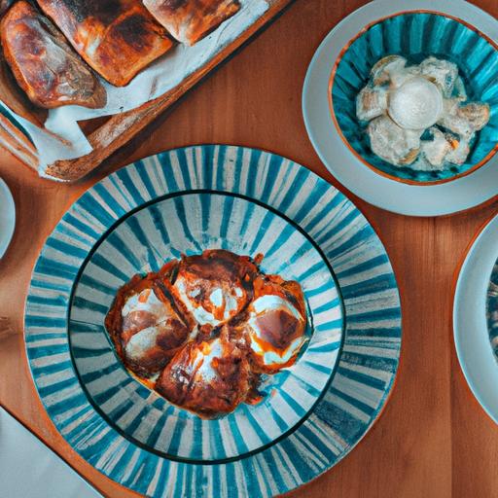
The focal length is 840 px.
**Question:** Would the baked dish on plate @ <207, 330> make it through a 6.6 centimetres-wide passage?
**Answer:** no

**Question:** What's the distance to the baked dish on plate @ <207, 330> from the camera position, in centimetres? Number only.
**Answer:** 65.9

